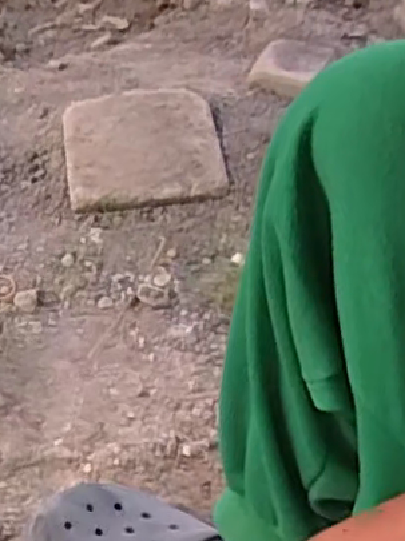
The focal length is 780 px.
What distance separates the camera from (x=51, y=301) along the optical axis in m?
0.877

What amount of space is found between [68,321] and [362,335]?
1.754 ft

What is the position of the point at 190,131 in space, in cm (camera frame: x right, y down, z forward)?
(-1.6, -18.1, 101.4)

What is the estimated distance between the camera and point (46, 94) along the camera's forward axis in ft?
3.733

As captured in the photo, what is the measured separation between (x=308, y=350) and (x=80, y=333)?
49.8 cm

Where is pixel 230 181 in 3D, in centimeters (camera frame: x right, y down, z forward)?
(3.4, -11.1, 97.6)

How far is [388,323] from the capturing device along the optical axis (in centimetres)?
37.2

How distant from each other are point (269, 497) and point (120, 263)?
46.6cm

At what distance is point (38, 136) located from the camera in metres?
1.058

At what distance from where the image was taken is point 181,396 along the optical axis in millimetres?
821

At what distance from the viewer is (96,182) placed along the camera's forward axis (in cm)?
94.9

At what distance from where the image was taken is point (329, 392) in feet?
1.319

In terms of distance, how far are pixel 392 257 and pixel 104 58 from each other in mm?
968

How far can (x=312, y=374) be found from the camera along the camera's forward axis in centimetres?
40.3

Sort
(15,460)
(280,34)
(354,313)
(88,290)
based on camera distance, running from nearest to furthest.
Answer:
(354,313)
(15,460)
(88,290)
(280,34)

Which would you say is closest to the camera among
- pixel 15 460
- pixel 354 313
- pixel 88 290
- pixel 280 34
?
pixel 354 313

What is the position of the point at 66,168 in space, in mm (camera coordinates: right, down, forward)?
(-175, -130, 989)

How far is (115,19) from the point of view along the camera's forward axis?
1.589 metres

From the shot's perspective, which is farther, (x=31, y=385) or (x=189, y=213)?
(x=189, y=213)

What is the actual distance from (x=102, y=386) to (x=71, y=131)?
354 mm

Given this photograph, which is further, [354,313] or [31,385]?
[31,385]

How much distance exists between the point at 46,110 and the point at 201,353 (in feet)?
1.489
